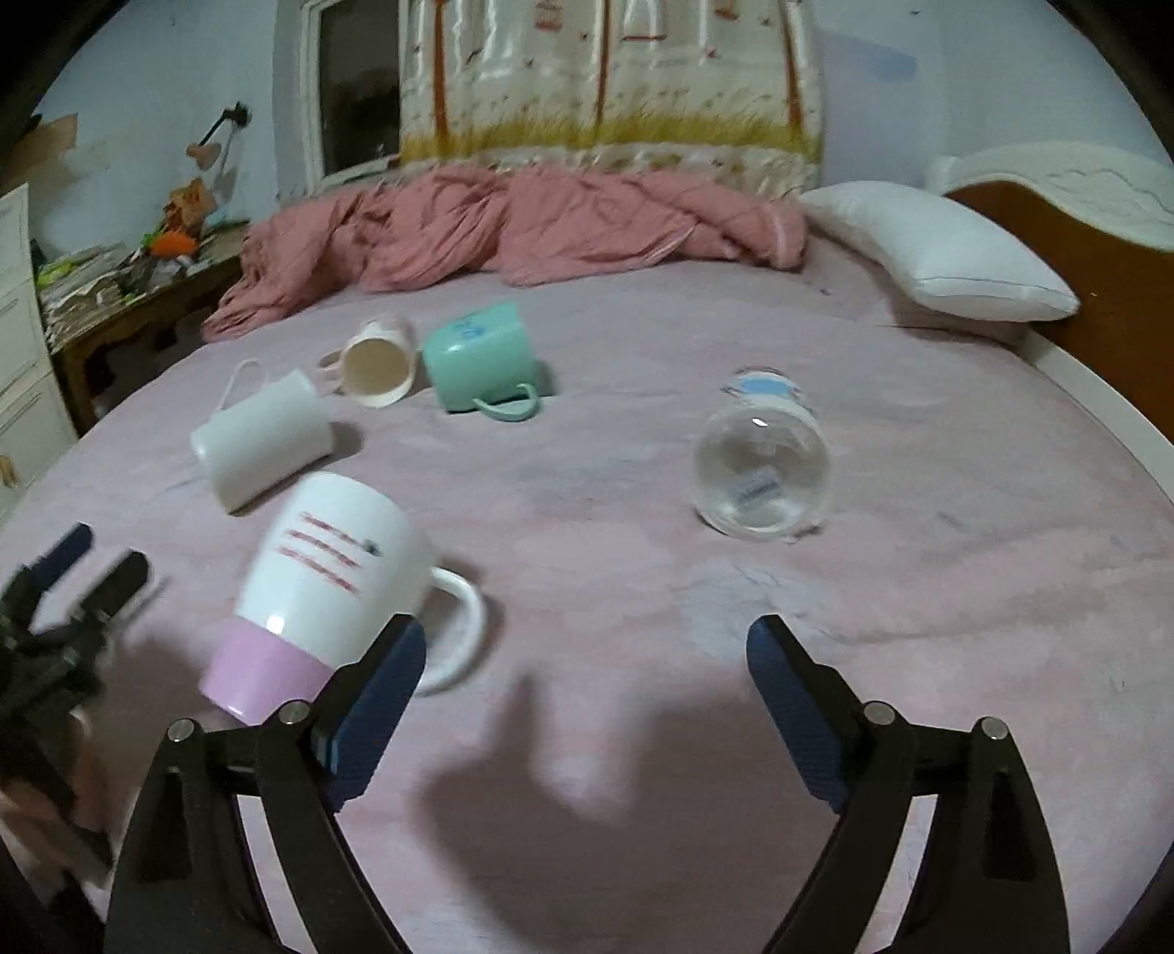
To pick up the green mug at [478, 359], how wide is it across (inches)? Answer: 3.6 inches
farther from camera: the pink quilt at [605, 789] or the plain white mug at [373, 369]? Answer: The plain white mug, I'd say.
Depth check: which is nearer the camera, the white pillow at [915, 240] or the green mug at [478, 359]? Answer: That's the green mug.
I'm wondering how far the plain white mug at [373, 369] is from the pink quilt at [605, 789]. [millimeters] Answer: It's about 441 millimeters.
